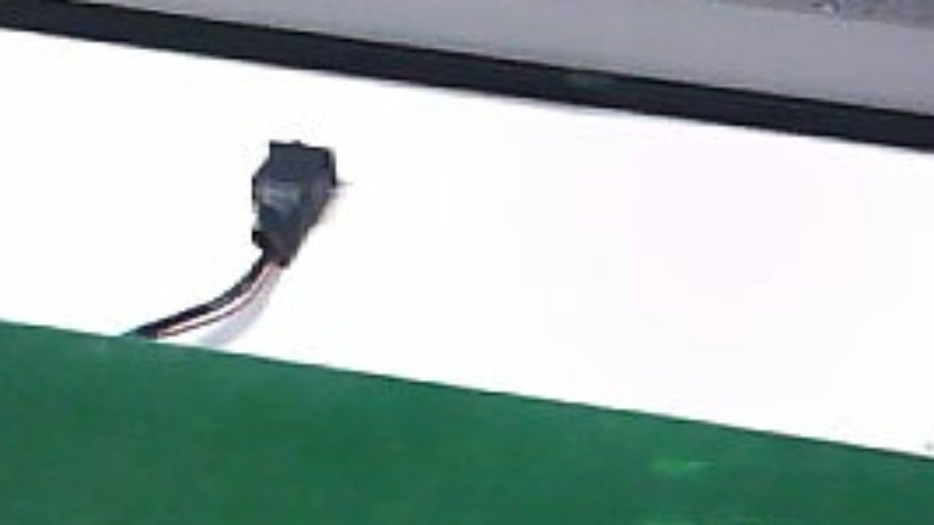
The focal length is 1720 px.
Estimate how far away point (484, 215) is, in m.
0.52
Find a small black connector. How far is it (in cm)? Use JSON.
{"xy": [295, 183], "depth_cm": 51.4}
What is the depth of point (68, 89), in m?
0.56
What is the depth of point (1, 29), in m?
0.58
